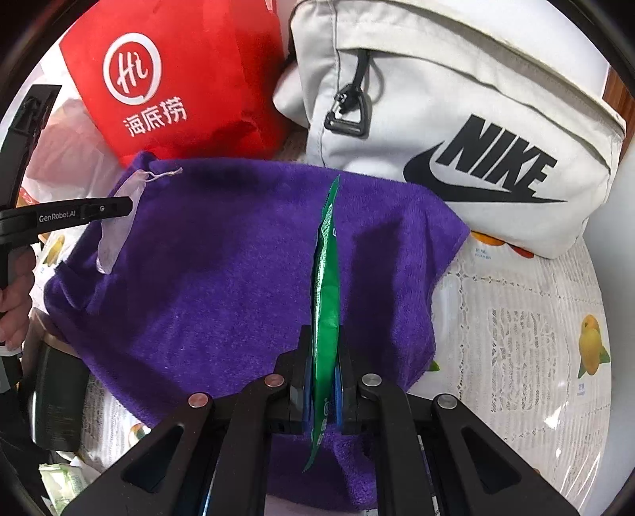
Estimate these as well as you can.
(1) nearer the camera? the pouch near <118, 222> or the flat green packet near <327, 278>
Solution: Going with the flat green packet.
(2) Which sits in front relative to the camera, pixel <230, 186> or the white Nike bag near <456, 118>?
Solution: The white Nike bag near <456, 118> is the nearer one.
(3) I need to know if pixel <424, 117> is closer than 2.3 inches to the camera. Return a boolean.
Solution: False
